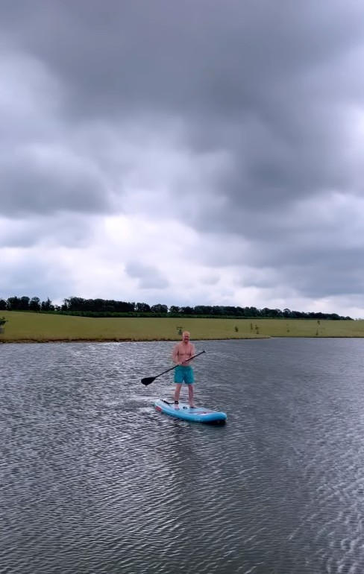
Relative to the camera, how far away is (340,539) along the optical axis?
1108 centimetres

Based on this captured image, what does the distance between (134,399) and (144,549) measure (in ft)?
62.2

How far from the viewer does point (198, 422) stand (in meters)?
23.0

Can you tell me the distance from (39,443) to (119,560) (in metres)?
9.53

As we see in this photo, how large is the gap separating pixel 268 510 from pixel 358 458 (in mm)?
6007

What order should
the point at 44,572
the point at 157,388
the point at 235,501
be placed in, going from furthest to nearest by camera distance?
the point at 157,388
the point at 235,501
the point at 44,572

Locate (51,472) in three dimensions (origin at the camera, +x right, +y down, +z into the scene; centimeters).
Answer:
(-337, 480, 1544)

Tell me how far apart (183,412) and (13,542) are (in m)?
13.5

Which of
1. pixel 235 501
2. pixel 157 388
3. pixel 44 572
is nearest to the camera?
pixel 44 572

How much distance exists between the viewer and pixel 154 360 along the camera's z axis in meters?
52.0

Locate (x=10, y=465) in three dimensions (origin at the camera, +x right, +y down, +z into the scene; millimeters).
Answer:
(-4600, 4800, 16016)

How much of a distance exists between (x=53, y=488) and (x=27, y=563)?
4293 mm

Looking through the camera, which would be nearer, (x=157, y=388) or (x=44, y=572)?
(x=44, y=572)

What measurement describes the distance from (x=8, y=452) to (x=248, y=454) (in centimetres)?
707

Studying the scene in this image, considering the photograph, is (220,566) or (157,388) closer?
(220,566)

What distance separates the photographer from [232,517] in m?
12.1

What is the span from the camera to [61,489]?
13.9m

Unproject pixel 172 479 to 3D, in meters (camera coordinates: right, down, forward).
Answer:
(-0.23, 4.84, 14.95)

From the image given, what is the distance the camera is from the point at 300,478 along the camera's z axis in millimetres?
15344

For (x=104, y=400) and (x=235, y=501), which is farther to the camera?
(x=104, y=400)

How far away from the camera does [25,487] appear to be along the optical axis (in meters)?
14.1

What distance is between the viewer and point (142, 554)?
10.2 meters

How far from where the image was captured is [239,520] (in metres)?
12.0
